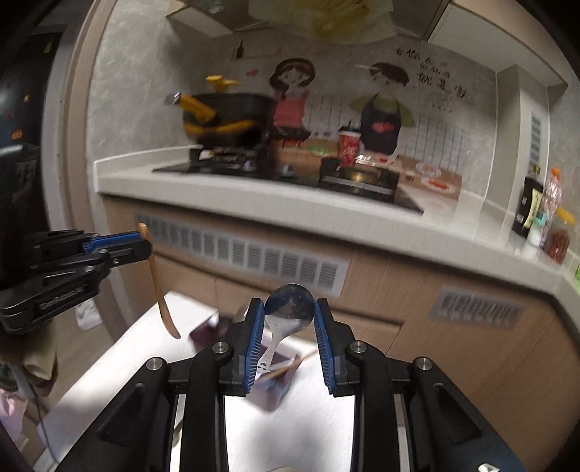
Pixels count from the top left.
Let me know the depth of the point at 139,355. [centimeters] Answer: Roughly 37 centimeters from the viewpoint.
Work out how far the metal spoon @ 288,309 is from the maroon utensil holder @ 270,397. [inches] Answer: 10 inches or so.
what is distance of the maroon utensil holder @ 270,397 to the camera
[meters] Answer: Looks like 0.28 meters.
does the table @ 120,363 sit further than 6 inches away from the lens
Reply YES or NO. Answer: YES
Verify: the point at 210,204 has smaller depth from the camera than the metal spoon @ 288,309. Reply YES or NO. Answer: NO
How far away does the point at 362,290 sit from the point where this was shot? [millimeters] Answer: The point at 362,290 sits about 403 millimeters away.
